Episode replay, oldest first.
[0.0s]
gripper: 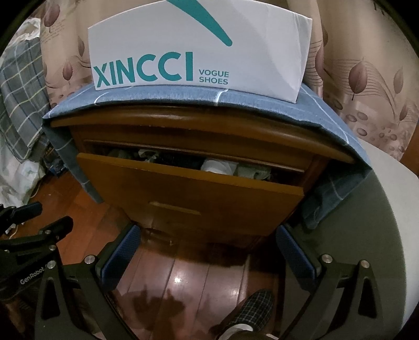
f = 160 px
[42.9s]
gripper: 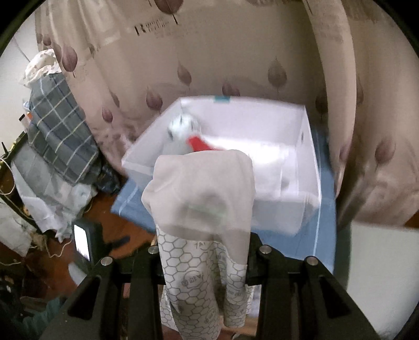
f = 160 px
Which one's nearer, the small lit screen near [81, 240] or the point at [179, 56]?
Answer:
The small lit screen near [81, 240]
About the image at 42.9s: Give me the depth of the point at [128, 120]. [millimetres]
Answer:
545 millimeters
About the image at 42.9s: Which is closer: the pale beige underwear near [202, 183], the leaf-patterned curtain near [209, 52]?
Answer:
The pale beige underwear
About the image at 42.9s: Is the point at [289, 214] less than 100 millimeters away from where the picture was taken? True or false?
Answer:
False
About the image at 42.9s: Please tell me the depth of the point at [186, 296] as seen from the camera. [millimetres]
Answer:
63 millimeters
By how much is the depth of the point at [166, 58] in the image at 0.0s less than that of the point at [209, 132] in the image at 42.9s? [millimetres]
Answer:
258 millimeters
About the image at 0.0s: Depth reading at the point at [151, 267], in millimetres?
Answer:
440 millimeters
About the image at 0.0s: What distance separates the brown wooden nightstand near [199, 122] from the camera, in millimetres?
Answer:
141 millimeters
